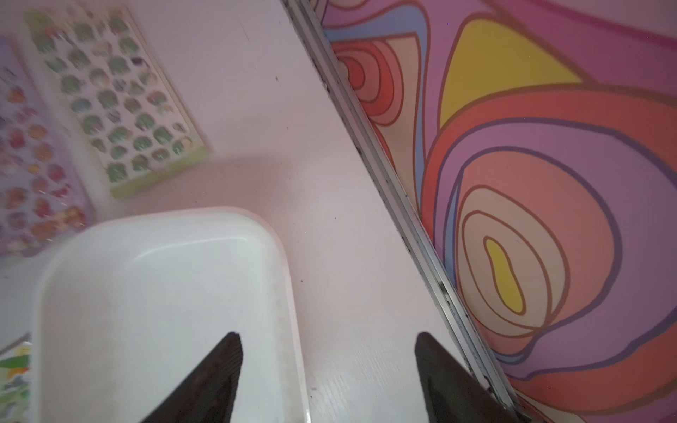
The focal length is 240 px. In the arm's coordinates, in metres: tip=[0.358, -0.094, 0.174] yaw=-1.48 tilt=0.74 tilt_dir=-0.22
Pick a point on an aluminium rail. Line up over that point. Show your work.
Aluminium rail: at (403, 205)
Going straight down, the gripper lands at: (286, 299)
Error right in the picture ~ 0.161 m
Error up in the picture ~ 0.113 m
Picture right, in the arm's axes = (cos(yaw), sin(yaw)) = (cos(-1.48), sin(-1.48)) = (0.091, -0.996)
Picture up, in the arm's axes = (-sin(yaw), cos(yaw)) = (0.996, 0.091)
Move = error right * picture right + error up * picture up = 0.161 * (0.091, -0.996) + 0.113 * (0.996, 0.091) = (0.127, -0.150) m
New position = tip + move = (0.358, -0.094) + (0.127, -0.150) = (0.485, -0.244) m
Length of the move = sqrt(0.127**2 + (-0.150)**2) = 0.197 m
Lined up before moving (within 0.02 m)? 0.197 >= 0.02, so no
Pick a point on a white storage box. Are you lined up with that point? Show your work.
White storage box: at (158, 304)
Going straight down, the gripper lands at: (286, 299)
Error right in the picture ~ -0.118 m
Error up in the picture ~ -0.001 m
Picture right, in the arm's axes = (cos(yaw), sin(yaw)) = (cos(-1.48), sin(-1.48)) = (0.091, -0.996)
Picture up, in the arm's axes = (-sin(yaw), cos(yaw)) = (0.996, 0.091)
Move = error right * picture right + error up * picture up = -0.118 * (0.091, -0.996) + (-0.001) * (0.996, 0.091) = (-0.012, 0.117) m
New position = tip + move = (0.358, -0.094) + (-0.012, 0.117) = (0.346, 0.023) m
Length of the move = sqrt((-0.012)**2 + 0.117**2) = 0.118 m
Lined up (within 0.02 m)? 0.118 >= 0.02, so no
